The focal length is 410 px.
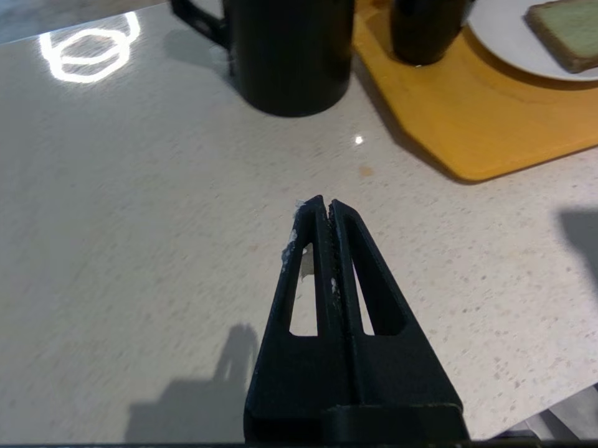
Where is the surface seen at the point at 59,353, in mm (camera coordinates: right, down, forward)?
(-189, 102, 311)

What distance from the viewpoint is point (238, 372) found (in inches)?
12.07

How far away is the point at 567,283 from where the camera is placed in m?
0.35

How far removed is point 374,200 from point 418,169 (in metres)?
0.06

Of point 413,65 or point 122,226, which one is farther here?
point 413,65

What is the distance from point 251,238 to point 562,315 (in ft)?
0.88

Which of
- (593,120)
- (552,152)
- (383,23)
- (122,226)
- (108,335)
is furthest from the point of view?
(383,23)

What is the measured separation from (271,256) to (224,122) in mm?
167

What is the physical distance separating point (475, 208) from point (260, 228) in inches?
7.95

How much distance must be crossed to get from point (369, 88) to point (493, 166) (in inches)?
6.21

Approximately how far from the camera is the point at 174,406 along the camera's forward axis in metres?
0.29

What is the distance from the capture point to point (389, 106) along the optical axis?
1.459 feet

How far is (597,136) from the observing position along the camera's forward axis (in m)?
0.42

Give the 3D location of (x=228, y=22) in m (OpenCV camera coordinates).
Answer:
(-0.067, -0.191, 0.384)

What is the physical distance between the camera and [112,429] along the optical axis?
0.938 feet

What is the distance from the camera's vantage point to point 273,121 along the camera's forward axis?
1.424ft

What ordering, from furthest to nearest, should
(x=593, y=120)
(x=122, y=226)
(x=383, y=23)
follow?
(x=383, y=23) > (x=593, y=120) > (x=122, y=226)

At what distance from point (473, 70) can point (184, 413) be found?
0.46 meters

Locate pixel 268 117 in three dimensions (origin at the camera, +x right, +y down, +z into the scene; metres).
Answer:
(-0.033, -0.115, 0.437)

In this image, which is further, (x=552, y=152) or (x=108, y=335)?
(x=552, y=152)

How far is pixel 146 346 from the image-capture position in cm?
31.5

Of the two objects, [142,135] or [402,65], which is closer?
[142,135]

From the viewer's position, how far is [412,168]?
1.324 ft
